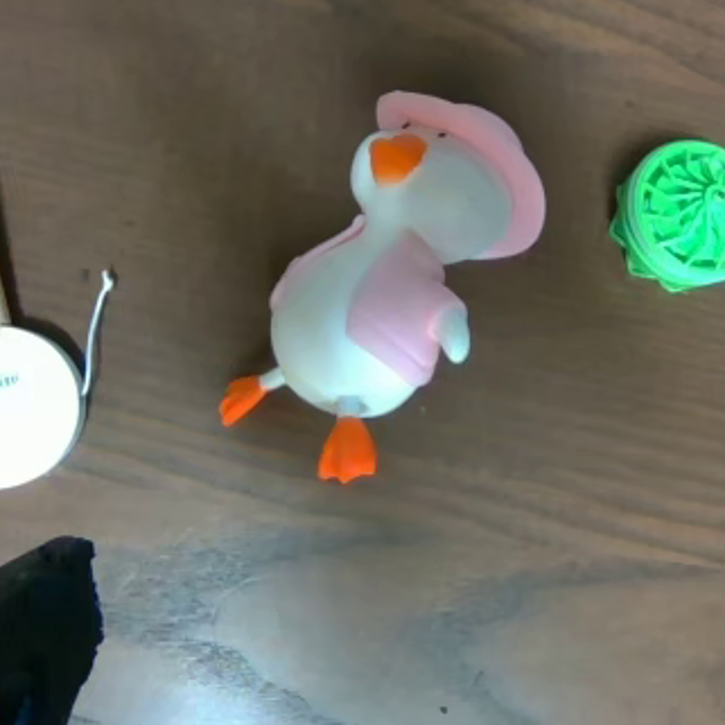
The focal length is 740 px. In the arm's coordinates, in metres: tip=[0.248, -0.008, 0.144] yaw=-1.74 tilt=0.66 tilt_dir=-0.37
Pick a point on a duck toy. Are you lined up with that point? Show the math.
Duck toy: pixel (369, 317)
Where the gripper would land if it went straight down: (360, 504)
Offset right in the picture ≈ -0.002 m
Offset up in the picture ≈ 0.054 m
Picture right, in the arm's axes = (cos(yaw), sin(yaw)) = (cos(-1.74), sin(-1.74)) = (-0.168, -0.986)
Picture up, in the arm's axes = (-sin(yaw), cos(yaw)) = (0.986, -0.168)
Move = offset right * picture right + offset up * picture up = -0.002 * (-0.168, -0.986) + 0.054 * (0.986, -0.168) = (0.054, -0.007) m
New position = tip + move = (0.248, -0.008) + (0.054, -0.007) = (0.302, -0.015) m
Length of the move = sqrt(0.054^2 + (-0.007)^2) = 0.054 m
Lined up (within 0.02 m)? 0.054 >= 0.02, so no
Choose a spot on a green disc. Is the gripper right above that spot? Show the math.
Green disc: pixel (689, 224)
Where the gripper would land if it went straight down: (360, 504)
Offset right in the picture ≈ 0.108 m
Offset up in the picture ≈ 0.096 m
Picture right, in the arm's axes = (cos(yaw), sin(yaw)) = (cos(-1.74), sin(-1.74)) = (-0.168, -0.986)
Picture up, in the arm's axes = (-sin(yaw), cos(yaw)) = (0.986, -0.168)
Move = offset right * picture right + offset up * picture up = 0.108 * (-0.168, -0.986) + 0.096 * (0.986, -0.168) = (0.077, -0.123) m
New position = tip + move = (0.248, -0.008) + (0.077, -0.123) = (0.325, -0.131) m
Length of the move = sqrt(0.077^2 + (-0.123)^2) = 0.145 m
Lined up (within 0.02 m)? 0.145 >= 0.02, so no
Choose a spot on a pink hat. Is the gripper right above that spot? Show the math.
Pink hat: pixel (403, 107)
Where the gripper would land if it went straight down: (360, 504)
Offset right in the picture ≈ 0.006 m
Offset up in the picture ≈ 0.123 m
Picture right, in the arm's axes = (cos(yaw), sin(yaw)) = (cos(-1.74), sin(-1.74)) = (-0.168, -0.986)
Picture up, in the arm's axes = (-sin(yaw), cos(yaw)) = (0.986, -0.168)
Move = offset right * picture right + offset up * picture up = 0.006 * (-0.168, -0.986) + 0.123 * (0.986, -0.168) = (0.120, -0.027) m
New position = tip + move = (0.248, -0.008) + (0.120, -0.027) = (0.368, -0.035) m
Length of the move = sqrt(0.120^2 + (-0.027)^2) = 0.123 m
Lined up (within 0.02 m)? 0.123 >= 0.02, so no
